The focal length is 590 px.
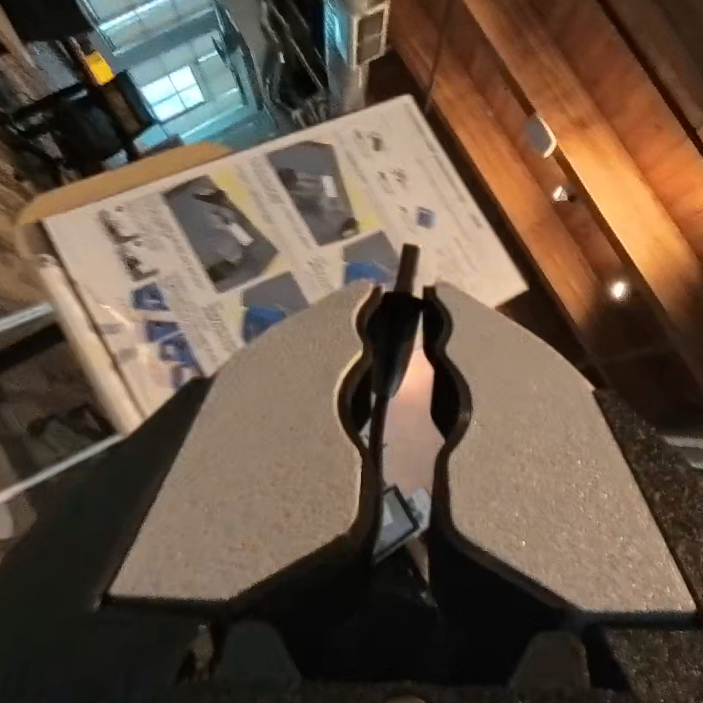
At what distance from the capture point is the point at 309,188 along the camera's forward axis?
0.65 metres

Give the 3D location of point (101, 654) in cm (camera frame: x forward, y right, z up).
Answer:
(6.2, -2.4, -3.0)

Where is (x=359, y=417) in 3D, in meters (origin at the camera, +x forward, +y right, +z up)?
(0.106, 0.002, -0.011)

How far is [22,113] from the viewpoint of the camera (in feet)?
15.16

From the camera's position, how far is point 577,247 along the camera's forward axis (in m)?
4.69

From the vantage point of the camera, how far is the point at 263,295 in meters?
0.61

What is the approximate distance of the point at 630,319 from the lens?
443.4cm

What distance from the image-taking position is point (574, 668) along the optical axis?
0.06 meters

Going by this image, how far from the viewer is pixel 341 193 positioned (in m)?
0.66

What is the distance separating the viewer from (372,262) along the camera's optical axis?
644mm

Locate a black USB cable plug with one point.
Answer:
(409,268)
